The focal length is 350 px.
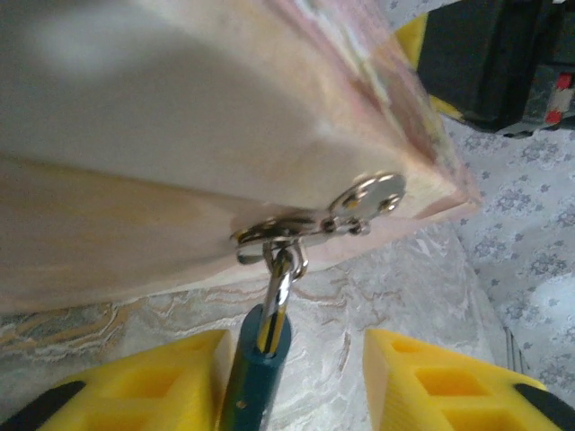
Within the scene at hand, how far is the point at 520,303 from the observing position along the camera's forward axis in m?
0.57

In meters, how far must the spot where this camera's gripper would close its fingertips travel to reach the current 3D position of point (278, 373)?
0.02

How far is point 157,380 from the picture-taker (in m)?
0.07

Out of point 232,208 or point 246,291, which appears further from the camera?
point 246,291

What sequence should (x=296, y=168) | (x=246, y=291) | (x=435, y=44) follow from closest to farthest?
(x=296, y=168) → (x=246, y=291) → (x=435, y=44)

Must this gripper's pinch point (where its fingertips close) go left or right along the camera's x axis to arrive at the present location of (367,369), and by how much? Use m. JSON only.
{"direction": "right", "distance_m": 0.019}

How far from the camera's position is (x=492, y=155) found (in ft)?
1.87

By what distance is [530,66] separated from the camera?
0.499ft

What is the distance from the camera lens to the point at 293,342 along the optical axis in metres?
0.15

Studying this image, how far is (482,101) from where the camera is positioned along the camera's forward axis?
168mm

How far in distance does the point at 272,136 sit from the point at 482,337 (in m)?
0.47

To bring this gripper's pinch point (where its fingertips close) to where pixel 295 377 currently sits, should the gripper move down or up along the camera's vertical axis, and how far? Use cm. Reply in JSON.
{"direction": "down", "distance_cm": 3.1}

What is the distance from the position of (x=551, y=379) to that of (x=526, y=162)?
349 millimetres

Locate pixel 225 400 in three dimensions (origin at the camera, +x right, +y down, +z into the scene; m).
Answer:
(-0.013, 0.041, 0.077)

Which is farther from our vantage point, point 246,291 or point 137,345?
point 246,291

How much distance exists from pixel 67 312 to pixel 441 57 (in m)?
0.18

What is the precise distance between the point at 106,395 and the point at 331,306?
0.453ft

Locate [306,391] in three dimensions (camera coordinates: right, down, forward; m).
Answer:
(0.009, 0.072, 0.143)

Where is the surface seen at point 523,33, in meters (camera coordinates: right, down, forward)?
(0.100, -0.077, 0.147)

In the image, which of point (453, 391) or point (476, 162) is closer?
point (453, 391)

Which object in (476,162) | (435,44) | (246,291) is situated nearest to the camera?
(246,291)

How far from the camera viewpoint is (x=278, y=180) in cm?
6.2

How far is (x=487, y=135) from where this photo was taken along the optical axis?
1.877ft

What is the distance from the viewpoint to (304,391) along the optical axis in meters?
0.14

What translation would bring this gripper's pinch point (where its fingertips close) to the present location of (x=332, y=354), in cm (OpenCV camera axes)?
(2.1, 3.2, 7.6)

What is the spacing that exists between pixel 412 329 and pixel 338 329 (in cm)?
10.7

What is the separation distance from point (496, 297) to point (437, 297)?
320 mm
